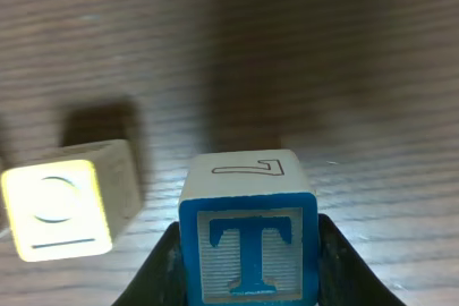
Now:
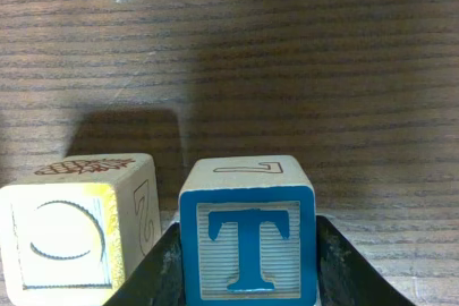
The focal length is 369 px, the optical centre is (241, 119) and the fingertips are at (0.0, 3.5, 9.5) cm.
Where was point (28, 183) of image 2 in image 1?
[26, 166]
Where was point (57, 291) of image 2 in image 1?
[57, 248]
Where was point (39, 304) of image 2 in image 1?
[45, 258]
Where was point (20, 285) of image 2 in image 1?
[30, 245]
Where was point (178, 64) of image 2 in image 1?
[142, 63]
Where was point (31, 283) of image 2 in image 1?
[37, 243]
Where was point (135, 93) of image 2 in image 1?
[109, 91]
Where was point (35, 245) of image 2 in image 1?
[37, 213]
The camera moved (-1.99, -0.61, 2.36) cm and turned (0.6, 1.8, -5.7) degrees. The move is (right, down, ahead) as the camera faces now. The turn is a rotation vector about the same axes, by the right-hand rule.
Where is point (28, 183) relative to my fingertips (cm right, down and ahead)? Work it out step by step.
Same point in image 1: (26, 166)
Lens distortion: small
With the camera's turn undone = (26, 166) rotated by (-0.6, -1.8, 5.7) degrees = (6, 148)
Disparity in y = 148 - 183 = -35 px
Pixels from centre = 148 - 119 = 29 px
Depth = (focal length · move down - pixels from centre · move ahead) / disparity = (369 · (-0.61) - 29 · 2.36) / (-35) = (-225.09 - 68.44) / (-35) = -293.53 / (-35) = 8.4 cm
Right of the camera = (x - centre x) · depth / focal length = (28 - 241) · 8.4 / 369 = -4.8 cm
Down from the camera = (y - centre y) · depth / focal length = (183 - 119) · 8.4 / 369 = 1.5 cm
From the fingertips = (right, down, depth) - fingertips = (-4.8, 1.5, 8.4) - (0.0, 3.5, 9.5) = (-4.8, -2.0, -1.1) cm
Between the fingers? no
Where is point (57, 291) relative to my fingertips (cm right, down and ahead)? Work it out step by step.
Same point in image 1: (57, 248)
Lens distortion: small
With the camera's turn undone = (57, 248) rotated by (-0.6, -1.8, 5.7) degrees = (29, 235)
Disparity in y = 235 - 291 = -56 px
Pixels from centre = 235 - 119 = 116 px
Depth = (focal length · move down - pixels from centre · move ahead) / disparity = (369 · (-0.61) - 116 · 2.36) / (-56) = (-225.09 - 273.76) / (-56) = -498.85 / (-56) = 8.9 cm
Right of the camera = (x - centre x) · depth / focal length = (57 - 241) · 8.9 / 369 = -4.4 cm
Down from the camera = (y - centre y) · depth / focal length = (291 - 119) · 8.9 / 369 = 4.1 cm
From the fingertips = (right, down, depth) - fingertips = (-4.4, 4.1, 8.9) - (0.0, 3.5, 9.5) = (-4.4, 0.6, -0.6) cm
Between the fingers? maybe
